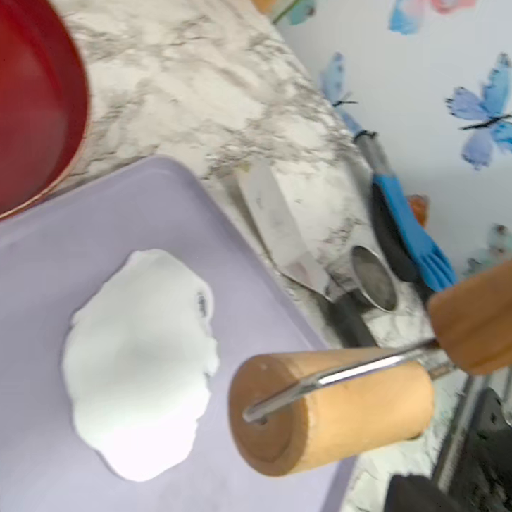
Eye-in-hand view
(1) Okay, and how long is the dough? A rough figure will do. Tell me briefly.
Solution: Estimated 0.14 metres.
